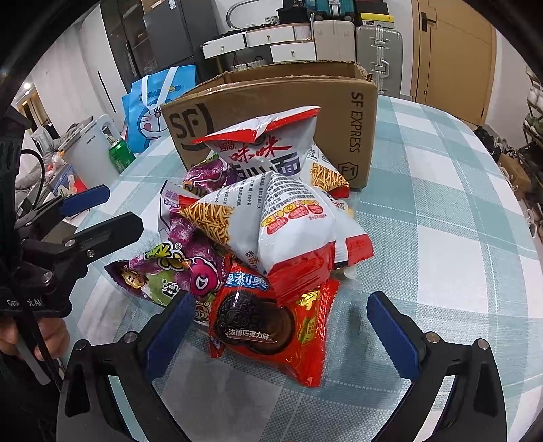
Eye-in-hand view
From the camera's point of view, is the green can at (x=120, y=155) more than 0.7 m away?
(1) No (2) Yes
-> (1) No
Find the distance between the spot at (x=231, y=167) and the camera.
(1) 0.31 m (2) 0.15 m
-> (2) 0.15 m
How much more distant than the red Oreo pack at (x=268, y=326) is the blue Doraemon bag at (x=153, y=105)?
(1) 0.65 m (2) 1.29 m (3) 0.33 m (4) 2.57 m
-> (3) 0.33 m
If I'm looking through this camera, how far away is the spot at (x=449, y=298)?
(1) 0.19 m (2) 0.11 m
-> (2) 0.11 m
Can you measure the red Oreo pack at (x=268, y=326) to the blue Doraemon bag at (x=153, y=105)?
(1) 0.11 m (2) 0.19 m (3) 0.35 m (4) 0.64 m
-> (4) 0.64 m
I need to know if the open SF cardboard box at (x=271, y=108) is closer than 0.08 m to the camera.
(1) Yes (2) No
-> (2) No
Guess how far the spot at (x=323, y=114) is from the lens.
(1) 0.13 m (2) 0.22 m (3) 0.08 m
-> (1) 0.13 m
